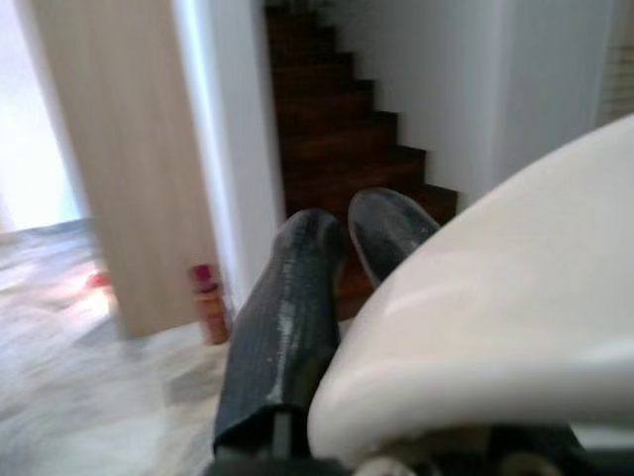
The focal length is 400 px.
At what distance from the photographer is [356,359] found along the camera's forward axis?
74 mm

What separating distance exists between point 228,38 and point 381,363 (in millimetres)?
1002

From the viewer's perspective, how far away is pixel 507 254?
0.07 meters

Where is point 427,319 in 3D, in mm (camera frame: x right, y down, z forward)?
(19, 15, 68)

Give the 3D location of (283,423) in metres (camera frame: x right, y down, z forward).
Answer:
(-0.007, 0.038, 0.079)

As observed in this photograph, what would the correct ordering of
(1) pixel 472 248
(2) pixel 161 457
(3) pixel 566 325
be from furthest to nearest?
(2) pixel 161 457, (1) pixel 472 248, (3) pixel 566 325

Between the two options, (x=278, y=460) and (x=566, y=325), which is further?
(x=278, y=460)

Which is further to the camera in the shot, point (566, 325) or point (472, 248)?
point (472, 248)

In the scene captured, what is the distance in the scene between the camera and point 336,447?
2.80 inches

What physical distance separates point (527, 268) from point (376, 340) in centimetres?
2.9

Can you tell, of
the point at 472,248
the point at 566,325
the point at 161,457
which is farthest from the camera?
the point at 161,457

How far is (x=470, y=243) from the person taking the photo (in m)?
0.07

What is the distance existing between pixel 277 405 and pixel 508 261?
5.2 cm

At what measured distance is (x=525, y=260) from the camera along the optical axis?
0.06 metres

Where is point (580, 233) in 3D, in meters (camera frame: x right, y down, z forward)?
(0.040, 0.000, 0.061)

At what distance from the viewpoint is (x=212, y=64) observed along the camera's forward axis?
3.052 feet

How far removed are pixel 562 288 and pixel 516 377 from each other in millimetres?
14

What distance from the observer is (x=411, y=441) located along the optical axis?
6.7 centimetres

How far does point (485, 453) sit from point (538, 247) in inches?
1.33

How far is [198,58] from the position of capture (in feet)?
3.17

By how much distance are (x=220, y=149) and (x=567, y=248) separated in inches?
38.53

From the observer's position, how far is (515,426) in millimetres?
61

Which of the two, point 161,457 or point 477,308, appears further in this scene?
point 161,457
